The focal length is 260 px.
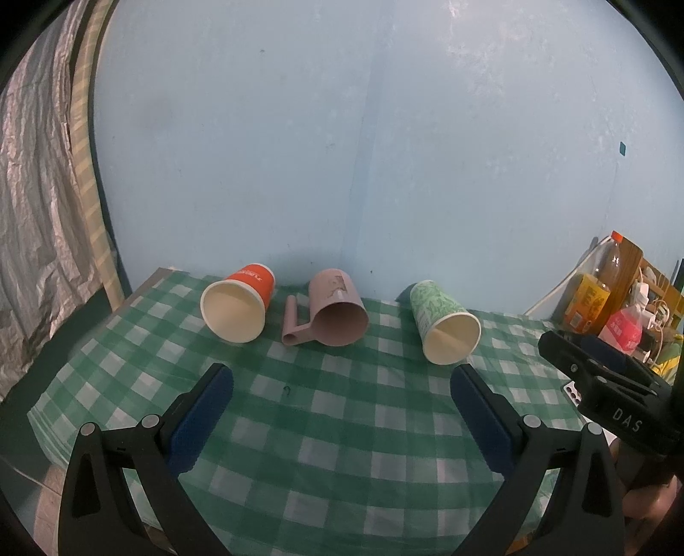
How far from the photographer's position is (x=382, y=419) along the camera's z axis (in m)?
0.257

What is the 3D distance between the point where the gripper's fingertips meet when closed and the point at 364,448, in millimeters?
157

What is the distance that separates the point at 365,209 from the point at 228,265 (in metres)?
0.255

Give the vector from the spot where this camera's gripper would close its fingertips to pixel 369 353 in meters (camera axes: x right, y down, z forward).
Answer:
(0.040, 0.051, 0.212)

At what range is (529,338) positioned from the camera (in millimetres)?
416

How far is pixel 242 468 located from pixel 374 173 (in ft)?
1.296

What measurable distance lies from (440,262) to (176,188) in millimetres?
471

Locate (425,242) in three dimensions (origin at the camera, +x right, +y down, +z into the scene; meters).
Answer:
(0.139, -0.075, 0.407)

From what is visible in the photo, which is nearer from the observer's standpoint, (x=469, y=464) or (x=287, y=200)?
(x=469, y=464)

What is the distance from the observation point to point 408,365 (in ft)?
1.091

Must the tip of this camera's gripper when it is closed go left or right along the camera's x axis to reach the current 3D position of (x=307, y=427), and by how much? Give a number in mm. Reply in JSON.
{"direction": "left", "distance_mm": 33}

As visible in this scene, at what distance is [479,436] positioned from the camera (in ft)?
0.244

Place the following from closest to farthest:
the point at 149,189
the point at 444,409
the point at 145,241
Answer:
the point at 444,409, the point at 149,189, the point at 145,241

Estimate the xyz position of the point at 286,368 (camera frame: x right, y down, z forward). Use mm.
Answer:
(-64, 95, 298)

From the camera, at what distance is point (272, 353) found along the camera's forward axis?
0.315 m

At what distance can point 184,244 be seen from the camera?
0.415 metres

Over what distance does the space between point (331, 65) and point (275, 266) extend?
13.18 inches

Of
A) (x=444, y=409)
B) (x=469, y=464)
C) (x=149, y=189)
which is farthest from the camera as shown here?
(x=149, y=189)

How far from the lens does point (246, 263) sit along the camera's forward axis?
43.3 cm

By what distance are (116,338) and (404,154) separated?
0.489 metres

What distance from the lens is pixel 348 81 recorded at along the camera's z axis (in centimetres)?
28.1

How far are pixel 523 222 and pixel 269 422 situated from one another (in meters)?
0.491

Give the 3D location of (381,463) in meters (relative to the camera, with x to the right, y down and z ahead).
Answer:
(0.040, 0.169, 0.211)

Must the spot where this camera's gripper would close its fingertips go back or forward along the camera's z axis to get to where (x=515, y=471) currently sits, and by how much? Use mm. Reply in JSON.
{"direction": "back", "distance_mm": 87}

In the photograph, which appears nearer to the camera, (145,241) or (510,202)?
(510,202)

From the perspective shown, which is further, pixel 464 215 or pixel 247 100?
pixel 464 215

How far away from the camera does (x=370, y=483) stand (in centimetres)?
19.2
